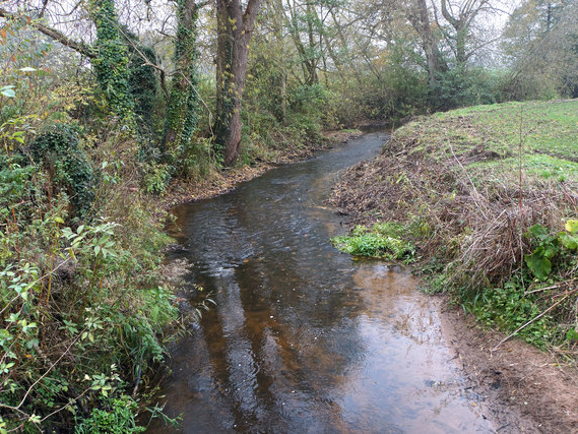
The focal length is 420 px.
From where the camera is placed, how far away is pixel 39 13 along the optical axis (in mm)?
10007

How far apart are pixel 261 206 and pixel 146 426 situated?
774 cm

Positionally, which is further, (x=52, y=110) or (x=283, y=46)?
(x=283, y=46)

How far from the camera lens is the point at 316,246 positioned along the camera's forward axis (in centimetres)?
815

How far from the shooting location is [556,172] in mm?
6863

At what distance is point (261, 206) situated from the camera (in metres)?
11.2

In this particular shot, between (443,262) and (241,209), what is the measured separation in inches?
236

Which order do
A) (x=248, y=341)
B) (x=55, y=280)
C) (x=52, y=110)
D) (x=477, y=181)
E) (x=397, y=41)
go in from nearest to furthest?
(x=55, y=280) → (x=248, y=341) → (x=52, y=110) → (x=477, y=181) → (x=397, y=41)

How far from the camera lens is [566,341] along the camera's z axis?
4076mm

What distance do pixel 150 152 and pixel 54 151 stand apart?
5.87m

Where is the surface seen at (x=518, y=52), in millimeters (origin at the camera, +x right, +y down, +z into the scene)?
(13260, -9501, 23968)

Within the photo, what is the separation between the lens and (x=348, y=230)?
8.88 m

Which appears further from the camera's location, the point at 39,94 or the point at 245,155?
the point at 245,155

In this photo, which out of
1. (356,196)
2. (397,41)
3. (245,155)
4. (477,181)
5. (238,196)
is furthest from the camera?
(397,41)

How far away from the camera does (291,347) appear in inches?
195

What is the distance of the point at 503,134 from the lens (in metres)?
11.1

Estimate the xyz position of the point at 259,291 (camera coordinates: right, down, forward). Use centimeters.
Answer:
(-46, 115, 645)

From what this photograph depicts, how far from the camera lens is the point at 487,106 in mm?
20387

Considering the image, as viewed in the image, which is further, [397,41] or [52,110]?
[397,41]

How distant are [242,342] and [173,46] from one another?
1119cm

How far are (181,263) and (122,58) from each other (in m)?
6.68

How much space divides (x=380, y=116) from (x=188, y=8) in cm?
1860

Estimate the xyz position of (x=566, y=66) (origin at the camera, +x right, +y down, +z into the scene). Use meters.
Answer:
(14.64, -7.93, 21.90)
